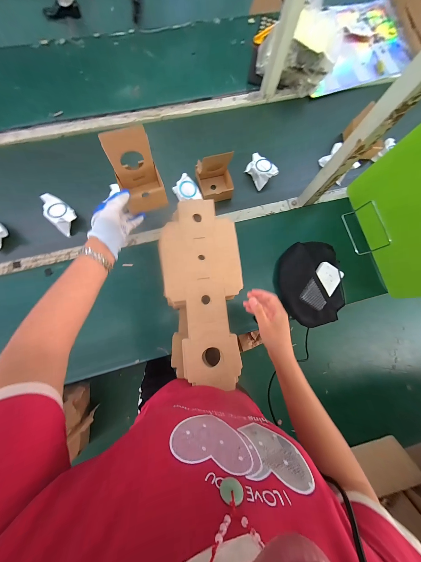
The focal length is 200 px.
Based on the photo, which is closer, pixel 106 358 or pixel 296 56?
pixel 106 358

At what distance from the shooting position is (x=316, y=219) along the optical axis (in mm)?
663

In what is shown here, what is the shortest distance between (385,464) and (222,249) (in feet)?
5.245

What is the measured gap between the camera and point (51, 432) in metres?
0.223

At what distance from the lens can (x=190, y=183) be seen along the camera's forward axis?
24.63 inches

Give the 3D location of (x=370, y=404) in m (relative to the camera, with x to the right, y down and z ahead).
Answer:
(1.132, 0.872, 1.390)

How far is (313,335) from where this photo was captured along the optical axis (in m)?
1.581

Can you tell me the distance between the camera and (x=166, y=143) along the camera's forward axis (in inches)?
26.79

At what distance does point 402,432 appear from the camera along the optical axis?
1268 millimetres

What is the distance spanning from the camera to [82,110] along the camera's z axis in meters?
0.774

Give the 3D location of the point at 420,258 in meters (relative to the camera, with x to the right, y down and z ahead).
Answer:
(0.619, -0.066, 0.580)

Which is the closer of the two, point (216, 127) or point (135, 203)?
point (135, 203)

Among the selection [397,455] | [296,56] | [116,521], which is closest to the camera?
[116,521]

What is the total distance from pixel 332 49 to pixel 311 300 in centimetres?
85.8

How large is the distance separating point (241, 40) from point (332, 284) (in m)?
0.985

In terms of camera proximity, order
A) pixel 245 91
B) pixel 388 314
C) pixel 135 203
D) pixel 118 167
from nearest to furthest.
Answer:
pixel 118 167 → pixel 135 203 → pixel 245 91 → pixel 388 314

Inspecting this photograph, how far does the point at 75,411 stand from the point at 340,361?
177.0 cm

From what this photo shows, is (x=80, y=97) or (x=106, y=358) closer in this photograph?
(x=106, y=358)

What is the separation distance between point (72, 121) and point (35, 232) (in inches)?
15.63

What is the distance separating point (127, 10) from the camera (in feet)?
5.544

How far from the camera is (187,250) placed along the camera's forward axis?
1.611 ft

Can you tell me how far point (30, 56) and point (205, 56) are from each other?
2.042 ft

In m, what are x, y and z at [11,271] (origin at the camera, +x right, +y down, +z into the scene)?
(-0.585, -0.028, 0.577)
